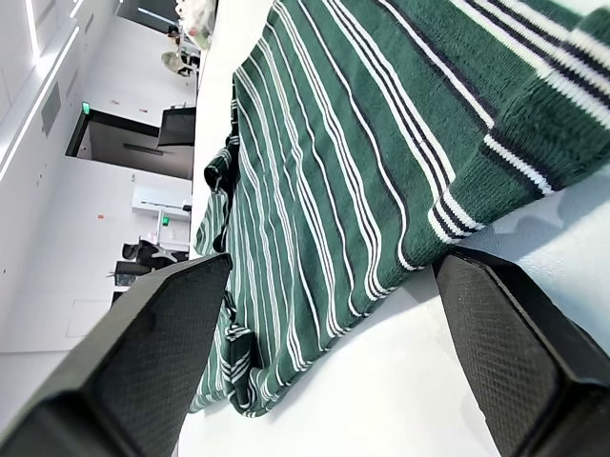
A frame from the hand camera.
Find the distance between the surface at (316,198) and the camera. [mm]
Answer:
165 millimetres.
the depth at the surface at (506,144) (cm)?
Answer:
Approximately 6.8 centimetres.
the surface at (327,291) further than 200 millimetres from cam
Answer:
No
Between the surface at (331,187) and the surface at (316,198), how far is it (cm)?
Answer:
My estimate is 1.4 centimetres.
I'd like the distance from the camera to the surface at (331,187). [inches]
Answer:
Close to 6.1 inches.
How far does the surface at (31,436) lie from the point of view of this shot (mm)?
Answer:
About 41 millimetres.
